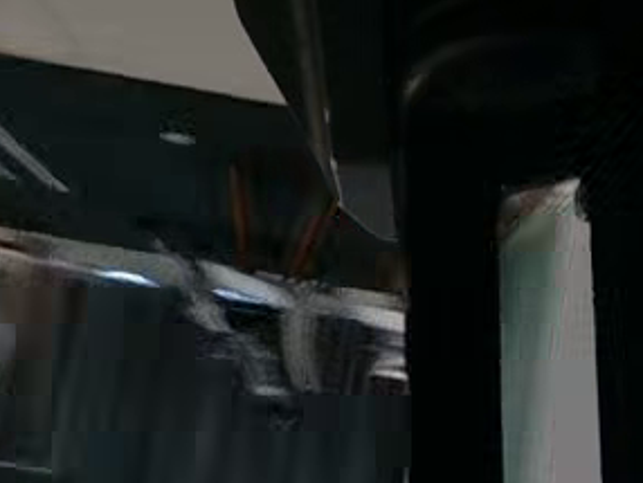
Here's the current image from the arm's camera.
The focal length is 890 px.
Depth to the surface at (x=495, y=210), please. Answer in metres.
0.066 metres
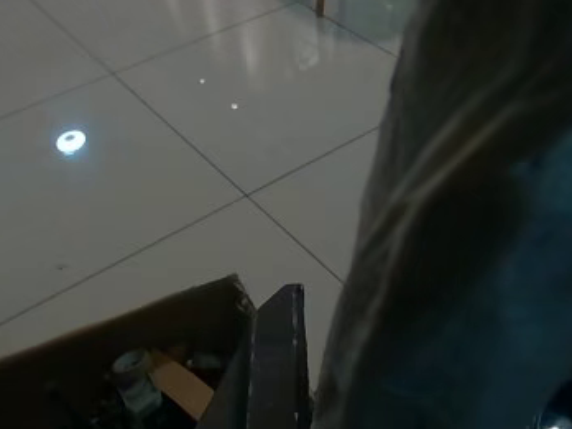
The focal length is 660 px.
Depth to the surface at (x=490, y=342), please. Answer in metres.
0.064 metres
